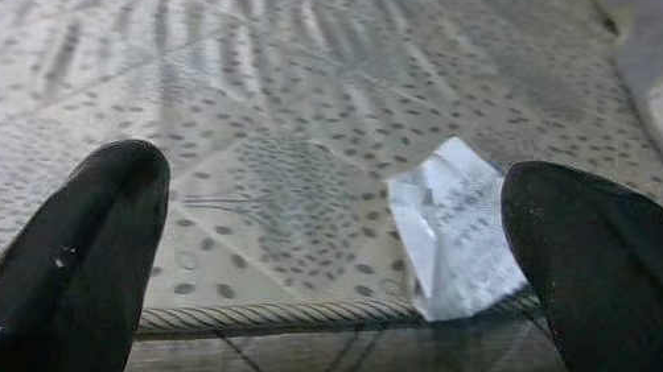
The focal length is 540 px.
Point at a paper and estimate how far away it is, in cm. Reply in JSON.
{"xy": [443, 202], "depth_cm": 26.2}
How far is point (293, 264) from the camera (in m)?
0.251
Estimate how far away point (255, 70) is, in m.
0.383
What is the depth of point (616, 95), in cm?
45.2
